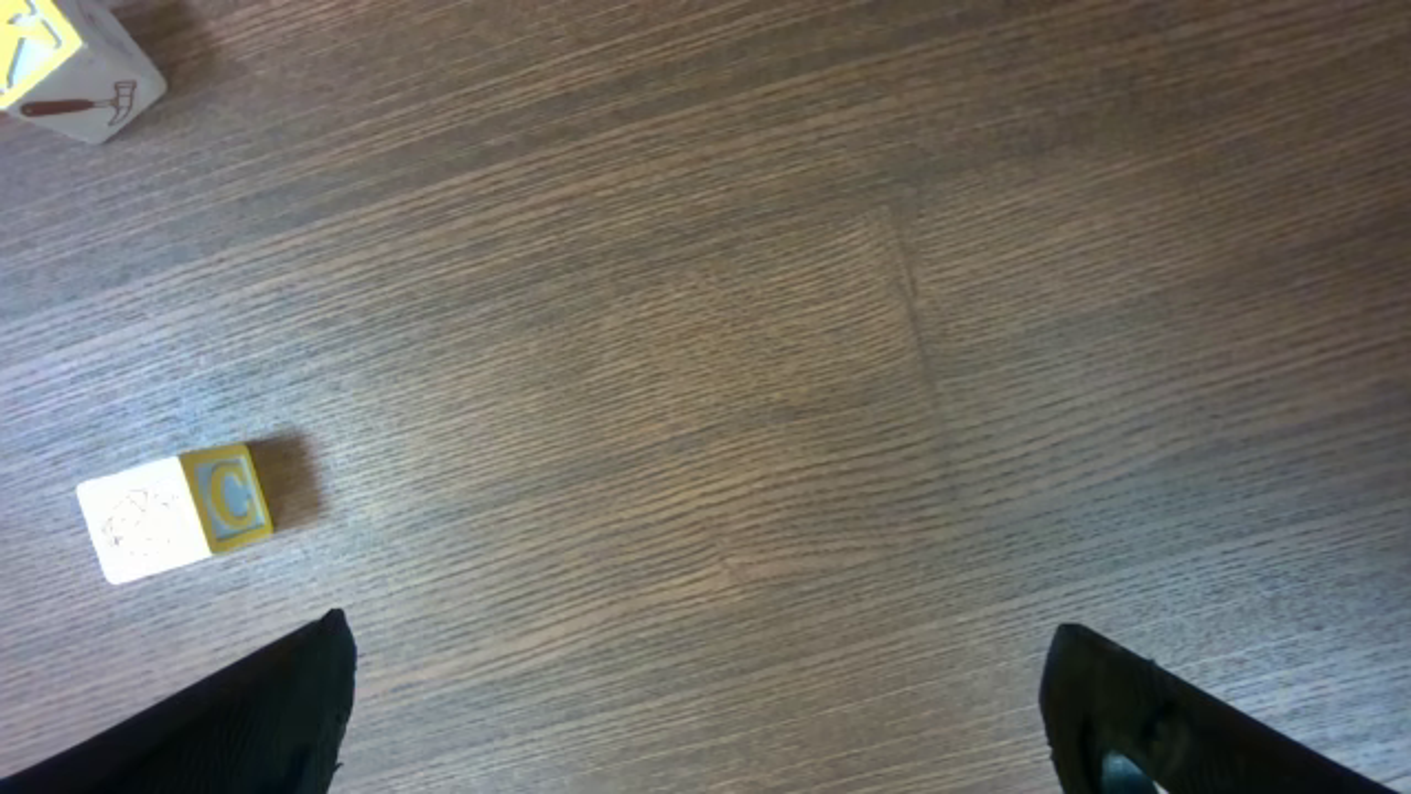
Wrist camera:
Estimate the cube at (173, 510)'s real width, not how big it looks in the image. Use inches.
1.1
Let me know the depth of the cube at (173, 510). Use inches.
7.6
